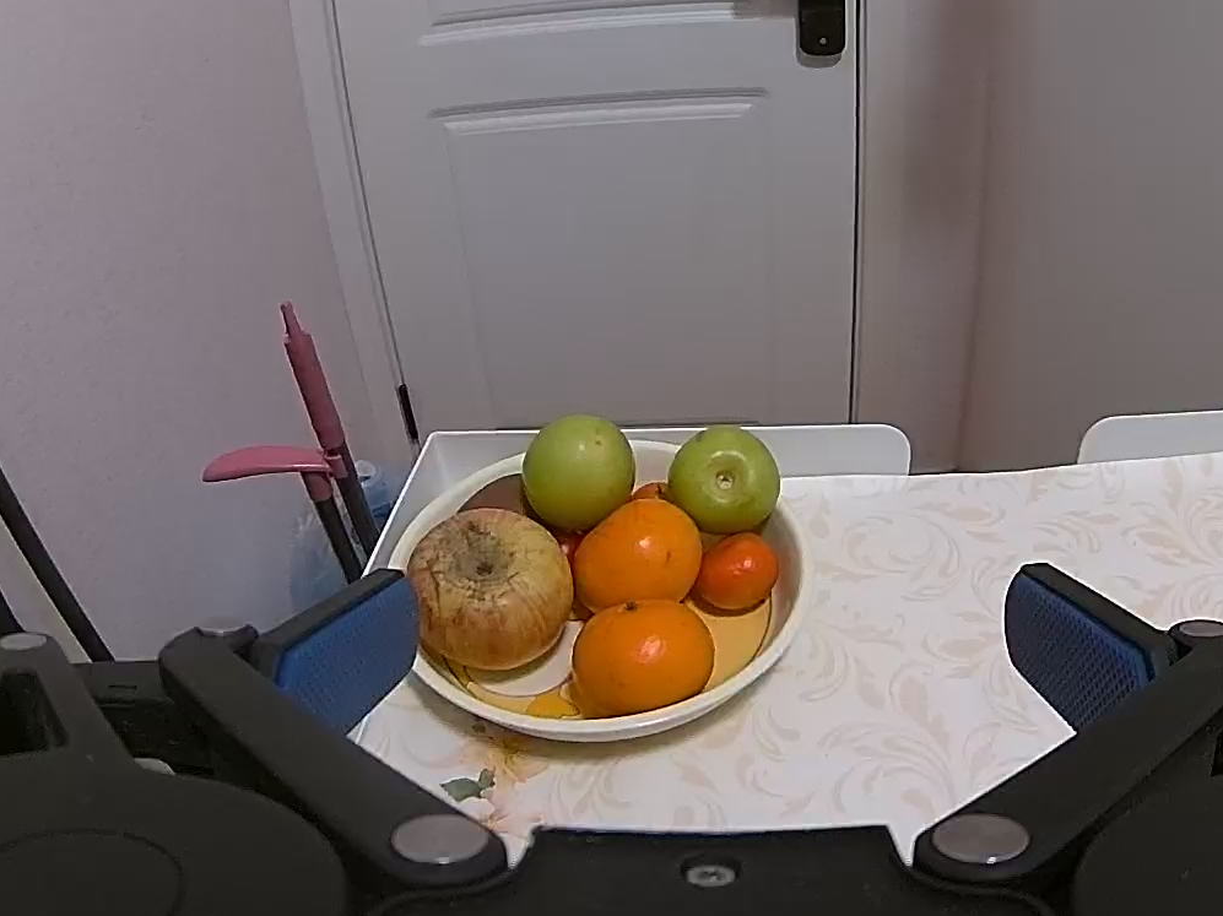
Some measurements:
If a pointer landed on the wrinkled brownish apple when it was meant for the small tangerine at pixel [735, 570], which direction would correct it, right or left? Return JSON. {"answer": "right"}
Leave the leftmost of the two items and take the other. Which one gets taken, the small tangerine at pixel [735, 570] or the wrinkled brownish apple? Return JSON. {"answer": "the small tangerine"}
